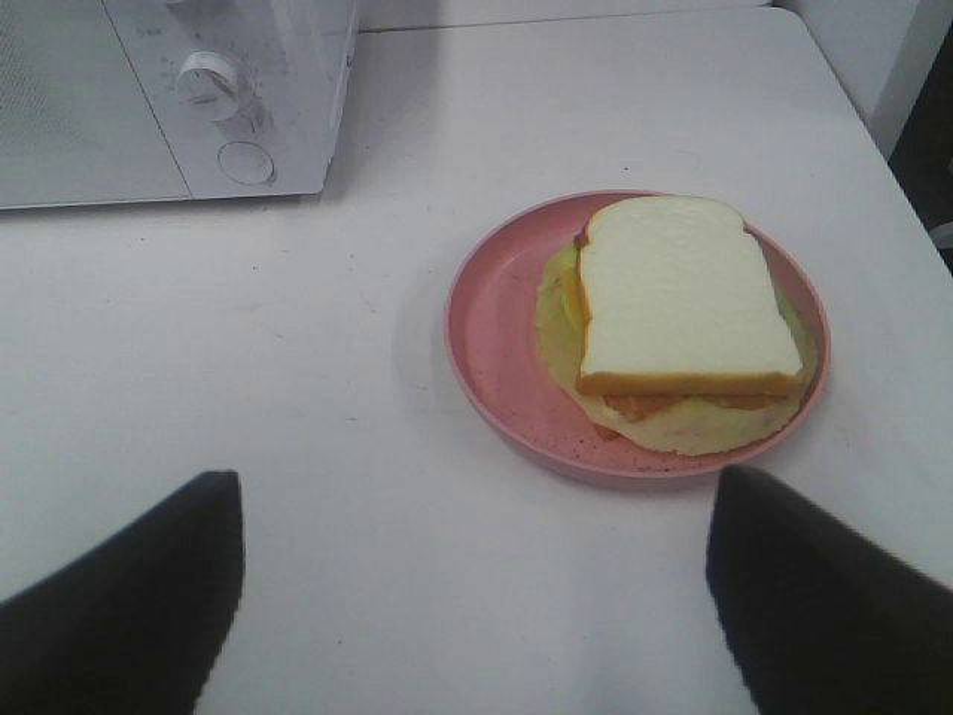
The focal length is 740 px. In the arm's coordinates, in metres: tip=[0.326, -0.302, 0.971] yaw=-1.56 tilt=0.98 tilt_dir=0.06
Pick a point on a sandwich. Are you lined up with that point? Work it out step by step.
Sandwich: pixel (678, 307)
Spot straight below the gripper: below the picture
Offset right in the picture ≈ 0.099 m
Offset up in the picture ≈ 0.188 m
Picture right, in the arm's axes = (cos(yaw), sin(yaw)) = (cos(-1.56), sin(-1.56)) = (0.011, -1.000)
Picture up, in the arm's axes = (-sin(yaw), cos(yaw)) = (1.000, 0.011)
Move = offset right × picture right + offset up × picture up = 0.099 × (0.011, -1.000) + 0.188 × (1.000, 0.011) = (0.189, -0.097) m
New position = tip + move = (0.326, -0.302) + (0.189, -0.097) = (0.515, -0.399) m
Distance to move = √(0.189² + (-0.097)²) = 0.212 m
Lined up (within 0.02 m)? 0.212 ≥ 0.02, so no
